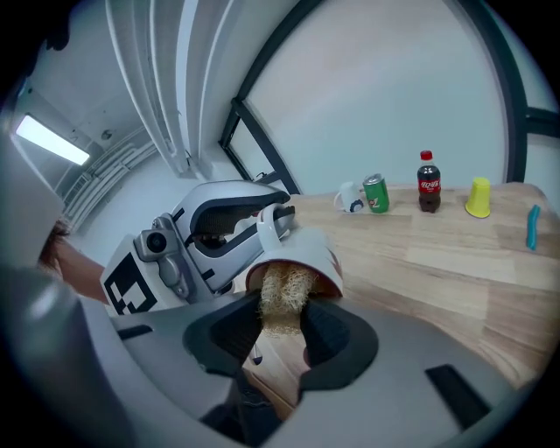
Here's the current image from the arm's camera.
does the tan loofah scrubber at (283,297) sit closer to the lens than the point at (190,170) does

yes

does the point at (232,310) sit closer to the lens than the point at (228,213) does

yes

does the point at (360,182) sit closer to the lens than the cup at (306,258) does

no

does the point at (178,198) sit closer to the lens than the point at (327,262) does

no

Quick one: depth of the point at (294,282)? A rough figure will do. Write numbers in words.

ninety-seven millimetres

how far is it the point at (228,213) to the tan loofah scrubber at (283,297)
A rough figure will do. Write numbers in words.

eighty-eight millimetres

